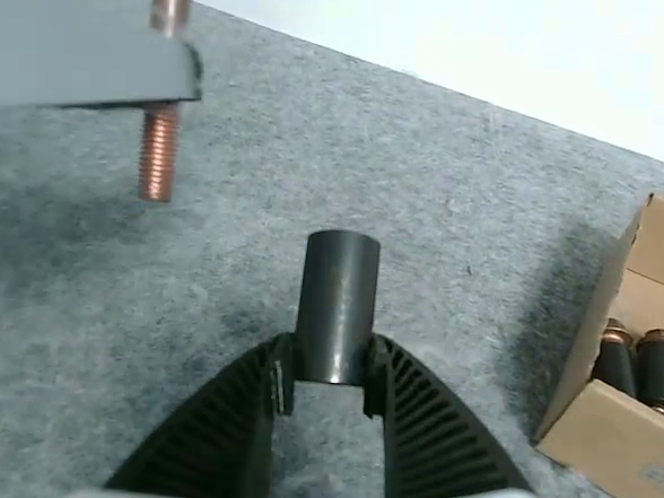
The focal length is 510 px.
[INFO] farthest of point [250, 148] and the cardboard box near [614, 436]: Point [250, 148]
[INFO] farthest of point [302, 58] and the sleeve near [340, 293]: Point [302, 58]
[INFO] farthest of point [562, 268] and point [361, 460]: Point [562, 268]
